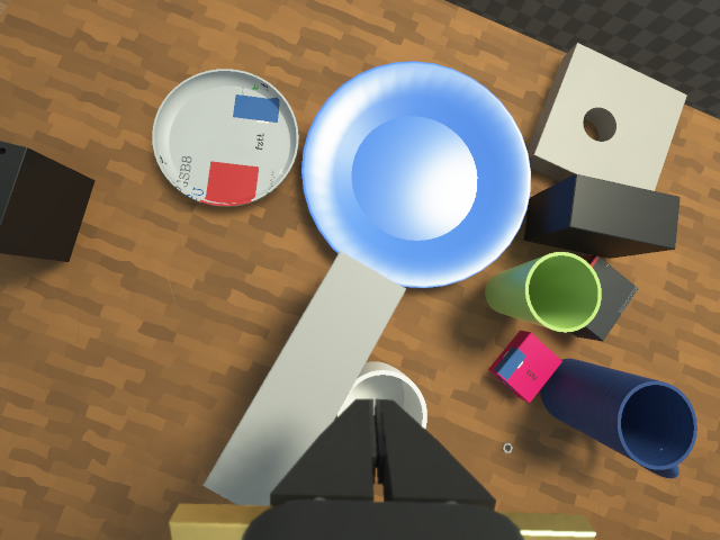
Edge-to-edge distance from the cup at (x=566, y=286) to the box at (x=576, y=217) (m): 0.03 metres
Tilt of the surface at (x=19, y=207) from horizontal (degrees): 90°
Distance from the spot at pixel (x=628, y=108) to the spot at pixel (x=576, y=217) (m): 0.19 metres
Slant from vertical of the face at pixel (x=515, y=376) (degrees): 90°
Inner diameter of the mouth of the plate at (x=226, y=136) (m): 0.15 metres
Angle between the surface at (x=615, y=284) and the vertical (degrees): 90°
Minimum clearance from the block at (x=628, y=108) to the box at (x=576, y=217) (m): 0.01 metres
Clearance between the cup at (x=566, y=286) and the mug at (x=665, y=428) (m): 0.06 metres
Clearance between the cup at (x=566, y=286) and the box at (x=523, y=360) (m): 0.02 metres
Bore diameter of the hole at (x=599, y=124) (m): 0.04 metres
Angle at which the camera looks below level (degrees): 84°
